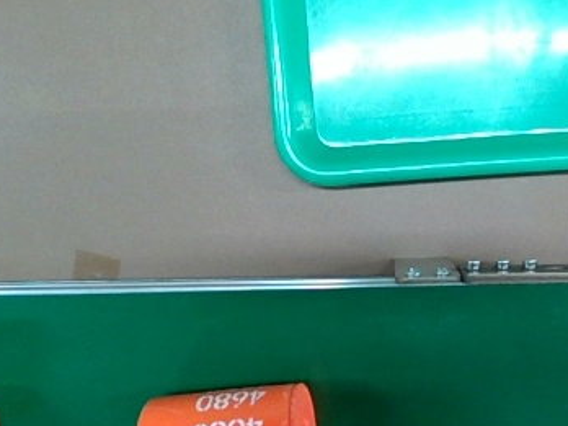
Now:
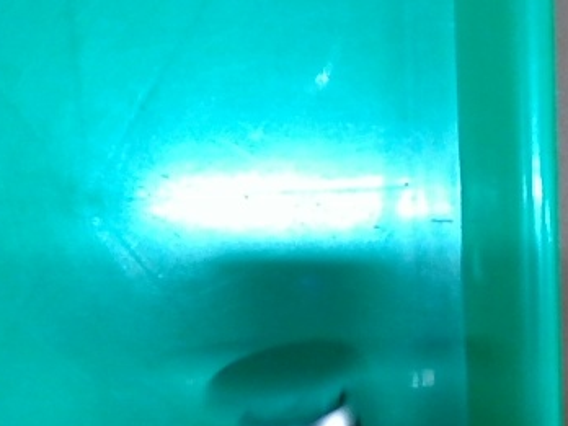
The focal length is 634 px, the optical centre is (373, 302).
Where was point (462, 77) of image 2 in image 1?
out of view
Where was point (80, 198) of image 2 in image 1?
out of view
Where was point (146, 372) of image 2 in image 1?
out of view
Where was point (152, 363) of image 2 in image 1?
out of view
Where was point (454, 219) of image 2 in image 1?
out of view
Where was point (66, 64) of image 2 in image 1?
out of view
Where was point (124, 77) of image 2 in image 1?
out of view
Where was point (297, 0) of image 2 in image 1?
out of view
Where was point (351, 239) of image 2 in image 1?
out of view
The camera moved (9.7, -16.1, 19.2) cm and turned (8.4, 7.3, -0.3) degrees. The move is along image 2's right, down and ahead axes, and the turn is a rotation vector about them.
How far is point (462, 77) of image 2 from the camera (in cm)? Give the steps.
Match in image 1: out of view, so can't triangulate
Depth by eye: about 17.8 cm
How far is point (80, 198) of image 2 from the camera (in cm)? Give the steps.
Match in image 1: out of view, so can't triangulate
Depth by eye: about 17.6 cm
